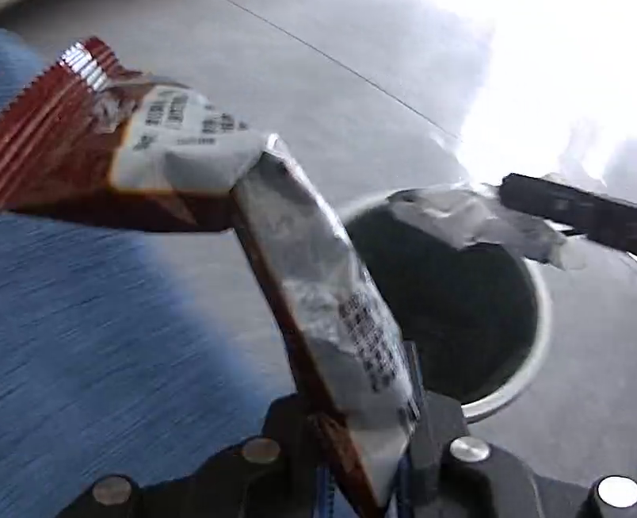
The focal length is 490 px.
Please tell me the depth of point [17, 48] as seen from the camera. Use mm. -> 315
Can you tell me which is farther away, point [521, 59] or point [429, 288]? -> point [521, 59]
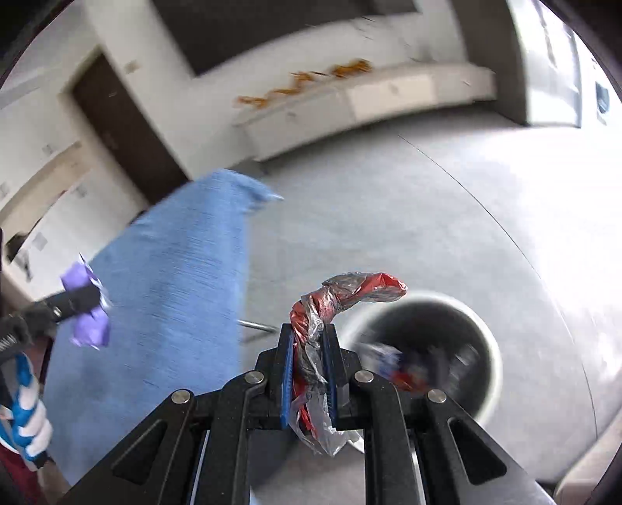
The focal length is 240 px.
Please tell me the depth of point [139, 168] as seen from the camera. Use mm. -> 1922
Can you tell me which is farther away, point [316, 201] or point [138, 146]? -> point [138, 146]
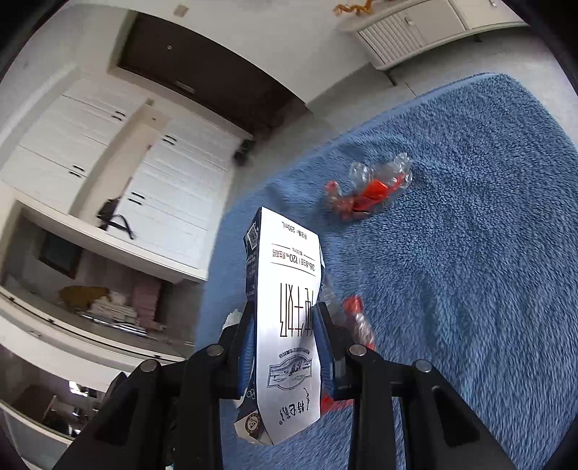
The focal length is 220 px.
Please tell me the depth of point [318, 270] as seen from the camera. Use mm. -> 136
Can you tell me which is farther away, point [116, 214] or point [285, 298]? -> point [116, 214]
